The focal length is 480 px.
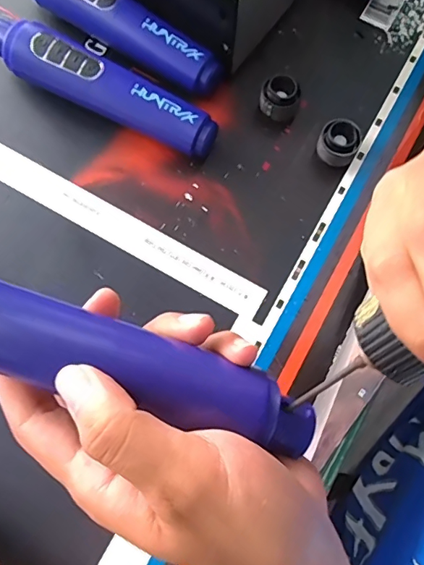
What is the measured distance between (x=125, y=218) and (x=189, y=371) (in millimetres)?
166

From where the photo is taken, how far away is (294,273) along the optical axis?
33.1 cm

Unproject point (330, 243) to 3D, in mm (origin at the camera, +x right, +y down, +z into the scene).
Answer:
(84, -28, 337)

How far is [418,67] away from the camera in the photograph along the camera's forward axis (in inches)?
14.65

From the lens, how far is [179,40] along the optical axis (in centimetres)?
33.8

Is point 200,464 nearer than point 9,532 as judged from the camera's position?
Yes

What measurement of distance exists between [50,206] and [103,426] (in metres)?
0.22

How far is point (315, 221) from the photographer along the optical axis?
34.2 centimetres

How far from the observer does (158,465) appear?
16.4 centimetres

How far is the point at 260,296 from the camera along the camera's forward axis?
0.33 m

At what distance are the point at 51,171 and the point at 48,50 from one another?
0.264 feet

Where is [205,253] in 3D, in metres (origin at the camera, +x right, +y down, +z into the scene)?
(-0.004, -0.020, 0.335)

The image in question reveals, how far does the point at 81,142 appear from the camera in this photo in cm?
35.5

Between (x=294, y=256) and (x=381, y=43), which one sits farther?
(x=381, y=43)

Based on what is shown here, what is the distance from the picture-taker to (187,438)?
0.567ft

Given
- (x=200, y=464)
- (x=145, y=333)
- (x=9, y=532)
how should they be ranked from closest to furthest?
(x=200, y=464), (x=145, y=333), (x=9, y=532)

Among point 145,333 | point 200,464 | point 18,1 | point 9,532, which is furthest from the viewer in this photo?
point 18,1

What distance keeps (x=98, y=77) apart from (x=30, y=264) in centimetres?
13.4

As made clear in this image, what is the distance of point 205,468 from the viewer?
0.17 meters

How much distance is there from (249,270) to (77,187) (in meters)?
0.14

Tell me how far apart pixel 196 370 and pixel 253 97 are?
0.24 metres

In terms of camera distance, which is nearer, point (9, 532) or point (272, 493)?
point (272, 493)

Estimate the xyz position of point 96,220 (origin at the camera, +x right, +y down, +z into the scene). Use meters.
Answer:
(-0.080, -0.043, 0.339)
